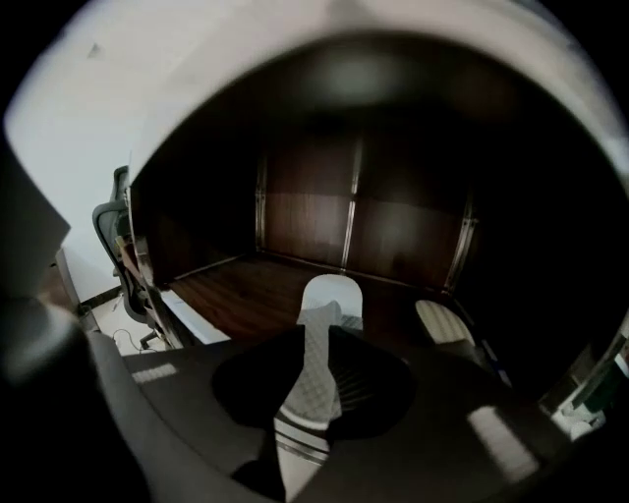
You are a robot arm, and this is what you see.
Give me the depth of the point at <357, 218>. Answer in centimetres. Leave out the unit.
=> 45
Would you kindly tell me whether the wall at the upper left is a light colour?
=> Yes, the wall at the upper left is a light colour.
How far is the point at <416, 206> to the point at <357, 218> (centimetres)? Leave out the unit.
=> 18
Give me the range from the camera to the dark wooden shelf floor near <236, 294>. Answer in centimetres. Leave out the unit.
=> 30
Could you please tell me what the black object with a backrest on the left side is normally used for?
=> Sitting on
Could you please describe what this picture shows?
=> It is a wide-angle view into a dark brown wooden compartment, with a pale patterned object in the centre foreground, a cream ribbed object to the right and an office chair outside on the left.
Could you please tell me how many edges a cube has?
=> Twelve edges
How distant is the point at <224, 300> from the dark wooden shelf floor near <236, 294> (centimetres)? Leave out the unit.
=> 3
